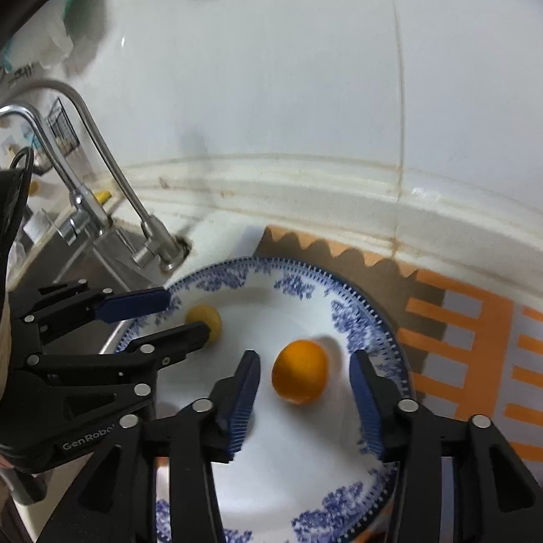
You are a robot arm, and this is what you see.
Prompt: If the arm carries something sideways from the small orange near x=299, y=376 to the small yellow fruit near x=206, y=313, which direction does it move across the picture, left or right?
Response: Left

Prompt: Sliding the small orange near x=299, y=376 away from the small yellow fruit near x=206, y=313? Push it left or right, as the camera sees it?
Response: Right

